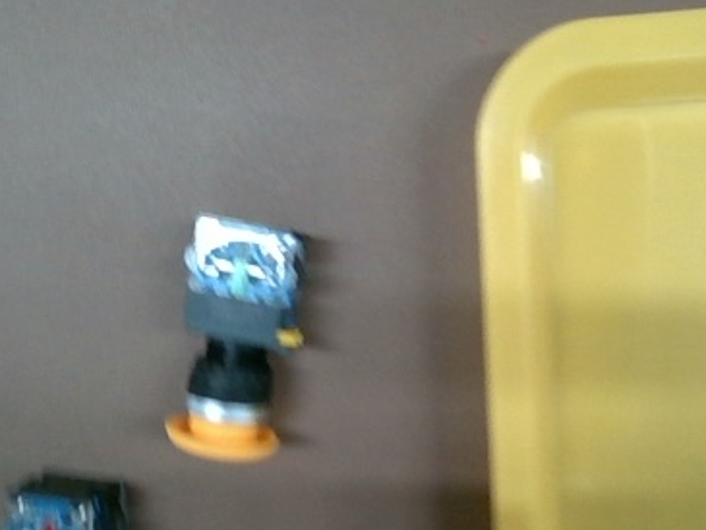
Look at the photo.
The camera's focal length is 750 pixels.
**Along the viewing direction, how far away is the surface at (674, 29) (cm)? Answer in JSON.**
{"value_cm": 22.9}

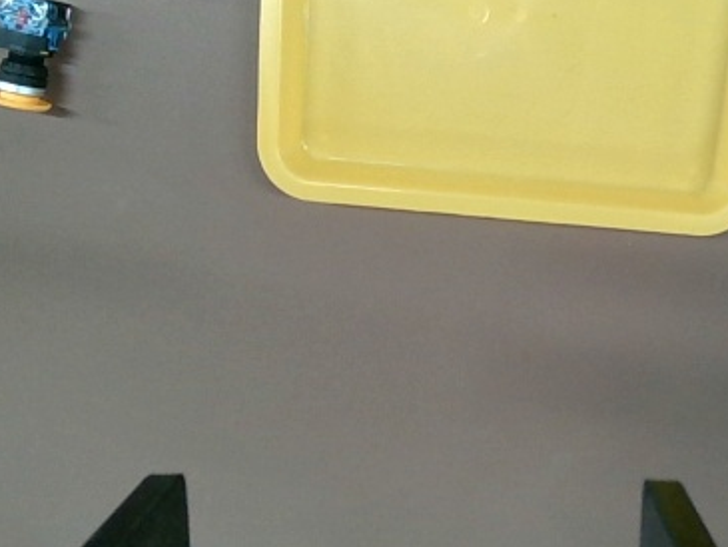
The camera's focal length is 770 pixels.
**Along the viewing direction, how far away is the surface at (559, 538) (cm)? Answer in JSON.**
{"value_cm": 59.8}

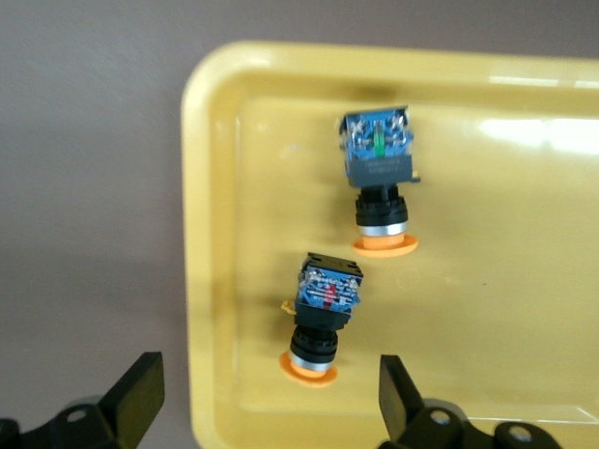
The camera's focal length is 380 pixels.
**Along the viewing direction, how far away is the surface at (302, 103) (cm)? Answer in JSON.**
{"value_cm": 22.2}

